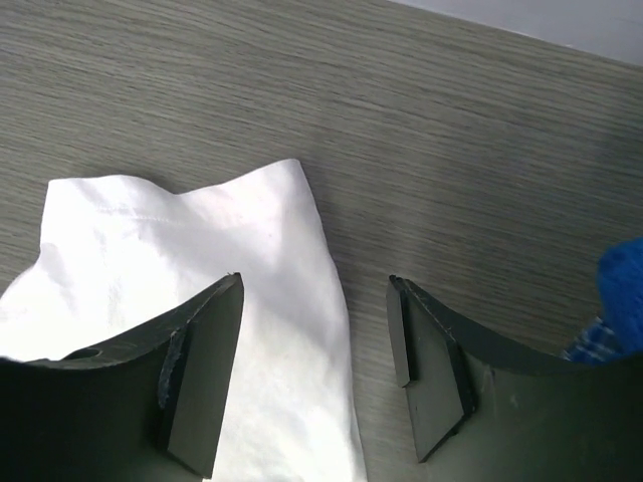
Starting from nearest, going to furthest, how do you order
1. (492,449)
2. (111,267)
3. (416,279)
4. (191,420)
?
(492,449) < (191,420) < (111,267) < (416,279)

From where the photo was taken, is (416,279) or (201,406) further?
(416,279)

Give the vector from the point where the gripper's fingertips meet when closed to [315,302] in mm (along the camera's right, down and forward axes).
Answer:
(-1, 15, 62)

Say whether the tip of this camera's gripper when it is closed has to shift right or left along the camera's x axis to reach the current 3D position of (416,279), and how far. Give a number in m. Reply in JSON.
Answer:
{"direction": "right", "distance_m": 0.053}

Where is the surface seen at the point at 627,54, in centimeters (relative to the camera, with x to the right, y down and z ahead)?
(15.9, -9.7, 20.3)

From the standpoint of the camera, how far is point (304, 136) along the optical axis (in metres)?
0.22

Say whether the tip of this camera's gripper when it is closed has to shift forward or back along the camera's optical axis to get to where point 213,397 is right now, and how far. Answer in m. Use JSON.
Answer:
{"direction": "back", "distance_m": 0.035}

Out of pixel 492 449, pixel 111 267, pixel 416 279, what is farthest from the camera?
pixel 416 279

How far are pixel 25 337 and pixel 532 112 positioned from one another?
291 millimetres

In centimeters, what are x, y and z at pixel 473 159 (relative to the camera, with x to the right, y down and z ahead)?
(8.1, -4.4, 21.1)

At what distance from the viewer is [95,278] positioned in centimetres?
19.3

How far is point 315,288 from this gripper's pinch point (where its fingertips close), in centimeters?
6.3

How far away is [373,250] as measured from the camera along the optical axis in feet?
0.70

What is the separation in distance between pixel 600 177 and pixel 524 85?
63 millimetres

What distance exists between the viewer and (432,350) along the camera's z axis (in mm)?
100

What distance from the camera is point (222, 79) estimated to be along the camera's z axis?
220mm

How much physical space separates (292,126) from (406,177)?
6.8 cm

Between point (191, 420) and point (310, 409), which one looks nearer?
point (191, 420)

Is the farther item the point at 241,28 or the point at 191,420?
the point at 241,28

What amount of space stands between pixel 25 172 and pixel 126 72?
83 millimetres

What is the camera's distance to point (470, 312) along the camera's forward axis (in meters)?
0.21

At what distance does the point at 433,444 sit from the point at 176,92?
8.41 inches

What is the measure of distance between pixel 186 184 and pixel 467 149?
0.16 meters

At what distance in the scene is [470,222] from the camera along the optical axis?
0.692ft

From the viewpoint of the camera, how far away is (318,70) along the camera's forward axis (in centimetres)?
21.6

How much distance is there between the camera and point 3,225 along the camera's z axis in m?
0.23

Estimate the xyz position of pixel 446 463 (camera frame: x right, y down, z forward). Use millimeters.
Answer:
(28, 51, 89)
